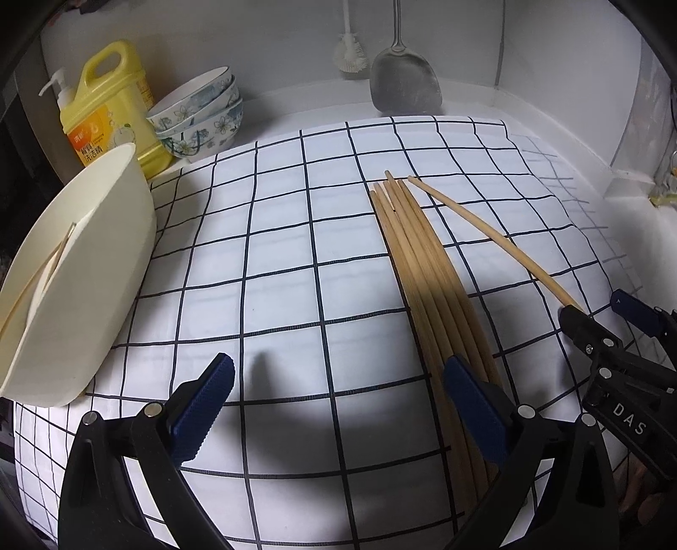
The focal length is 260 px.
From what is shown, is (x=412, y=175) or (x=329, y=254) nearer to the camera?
(x=329, y=254)

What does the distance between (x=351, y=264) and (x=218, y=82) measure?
245mm

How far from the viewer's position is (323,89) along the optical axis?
0.301m

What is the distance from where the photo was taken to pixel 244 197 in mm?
207

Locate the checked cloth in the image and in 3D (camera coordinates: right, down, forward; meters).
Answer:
(275, 254), at (-0.042, -0.019, 0.168)

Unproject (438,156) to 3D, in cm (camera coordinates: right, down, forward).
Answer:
(9.5, -12.1, 21.4)

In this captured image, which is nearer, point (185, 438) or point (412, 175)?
point (185, 438)

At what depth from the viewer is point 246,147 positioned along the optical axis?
23.3 cm

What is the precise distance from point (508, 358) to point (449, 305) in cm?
4.7

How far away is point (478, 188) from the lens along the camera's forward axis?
0.190m

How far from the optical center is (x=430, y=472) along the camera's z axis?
0.091 meters

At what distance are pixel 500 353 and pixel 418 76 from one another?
12.29 inches

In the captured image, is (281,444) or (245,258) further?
(245,258)

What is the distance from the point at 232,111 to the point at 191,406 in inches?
11.61

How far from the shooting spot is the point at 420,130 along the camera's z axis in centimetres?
22.5

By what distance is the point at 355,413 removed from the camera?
0.365 ft

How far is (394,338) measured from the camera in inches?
5.14

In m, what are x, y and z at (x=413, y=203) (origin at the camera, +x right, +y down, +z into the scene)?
(0.055, -0.059, 0.181)
